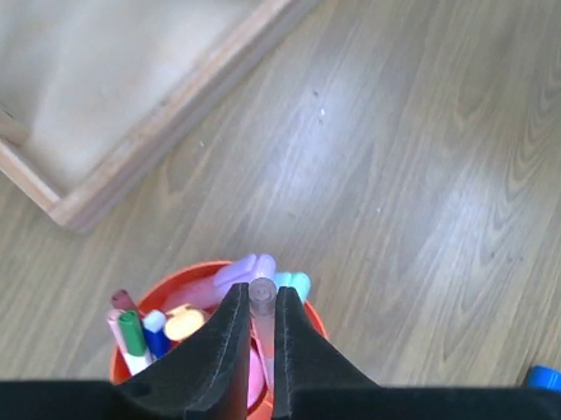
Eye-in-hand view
What is the Euclidean distance between the pink pen at (262, 297) and the surface at (9, 138), in centimetres? -> The surface at (9, 138) lies at a distance from the pink pen at (262, 297) of about 35.6 centimetres.
please estimate depth for the pink pen at (262, 297)
Use centimetres. -> The distance between the lens and the pink pen at (262, 297) is 15.0 centimetres.
How far is the surface at (464, 313) from me, looking through this camera, in centimetres? -> The camera is separated from the surface at (464, 313) by 43.7 centimetres.
Distance of the surface at (226, 157) from the lens, in centimetres? -> The depth at the surface at (226, 157) is 45.3 centimetres.
Give the 3D distance separating the surface at (190, 204) and the surface at (464, 313). Use centimetres. -> The surface at (190, 204) and the surface at (464, 313) are 26.2 centimetres apart.
Distance of the surface at (9, 138) from the lens, in centimetres? -> The camera sees the surface at (9, 138) at a depth of 41.7 centimetres.
